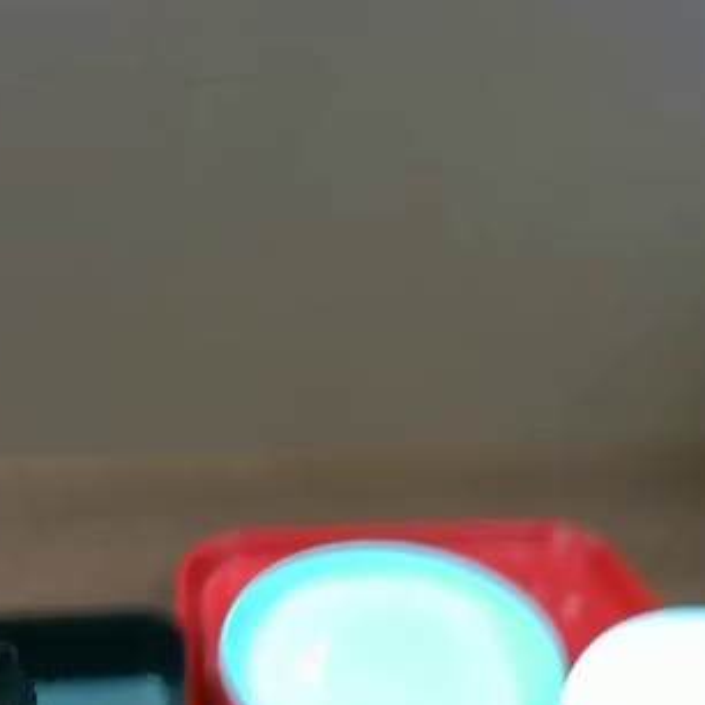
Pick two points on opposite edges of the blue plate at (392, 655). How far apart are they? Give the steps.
Actual span ≈ 18.5 cm
Edges: (222, 663), (565, 663)
Span in the image = 565 − 222 = 343 px
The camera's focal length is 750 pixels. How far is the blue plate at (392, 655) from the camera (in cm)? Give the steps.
Distance = focal length × actual span ÷ span in the image = 750 × 18.5 ÷ 343 = 40.5 cm
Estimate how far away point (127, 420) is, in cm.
61.2
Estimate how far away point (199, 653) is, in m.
0.405
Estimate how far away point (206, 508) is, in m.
0.552
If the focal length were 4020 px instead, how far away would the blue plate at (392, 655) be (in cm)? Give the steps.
Distance = focal length × actual span ÷ span in the image = 4020 × 18.5 ÷ 343 = 216.8 cm
